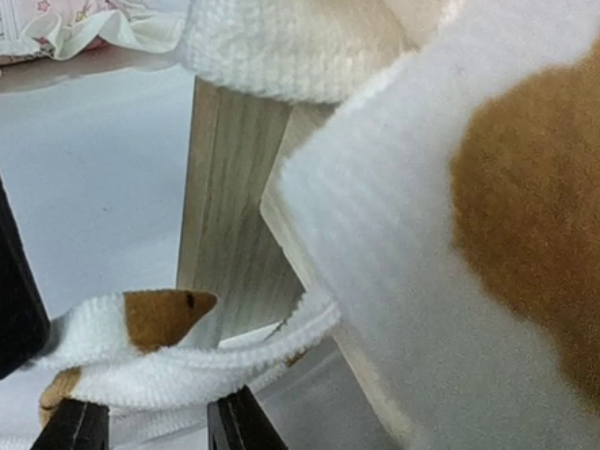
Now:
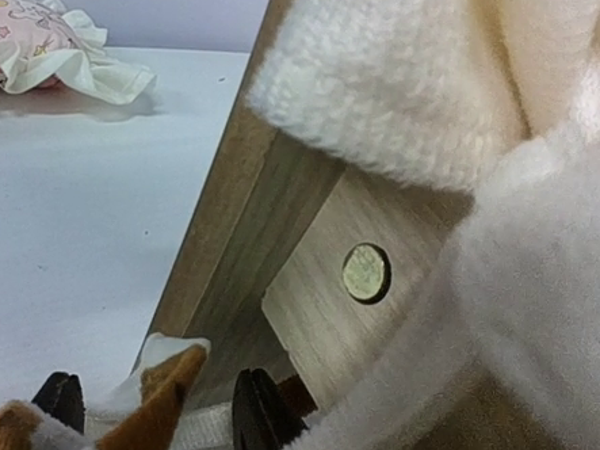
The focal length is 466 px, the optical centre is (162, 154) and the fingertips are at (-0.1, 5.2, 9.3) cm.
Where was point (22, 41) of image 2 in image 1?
[62, 11]
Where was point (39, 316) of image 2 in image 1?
[109, 251]
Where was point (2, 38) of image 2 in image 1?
[43, 12]
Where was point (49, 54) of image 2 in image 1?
[89, 19]
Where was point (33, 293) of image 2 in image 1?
[102, 232]
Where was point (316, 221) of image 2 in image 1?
[286, 135]
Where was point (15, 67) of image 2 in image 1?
[60, 36]
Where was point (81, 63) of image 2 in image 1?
[120, 21]
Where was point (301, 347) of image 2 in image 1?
[289, 242]
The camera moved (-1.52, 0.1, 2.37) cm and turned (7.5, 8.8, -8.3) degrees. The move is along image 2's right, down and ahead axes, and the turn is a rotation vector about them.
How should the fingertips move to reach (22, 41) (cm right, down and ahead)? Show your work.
In image 1: (62, 11)
Lens distortion: too large to triangulate
Depth ≈ 30.5 cm
Right of the camera ≈ -9.7 cm
Down from the camera ≈ -7.8 cm
Offset = (right, down, depth) - fingertips = (-9.7, -7.8, 30.5) - (-0.1, 5.2, 9.3) = (-9.6, -13.0, 21.2) cm
Between the fingers? no
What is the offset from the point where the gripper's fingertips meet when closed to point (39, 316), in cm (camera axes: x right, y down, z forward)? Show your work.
In image 1: (109, 251)
Lens distortion: too large to triangulate
Depth ≈ 16.5 cm
Right of the camera ≈ -4.6 cm
Down from the camera ≈ 6.1 cm
Offset = (right, down, depth) - fingertips = (-4.6, 6.1, 16.5) - (-0.1, 5.2, 9.3) = (-4.5, 0.9, 7.2) cm
Between the fingers? no
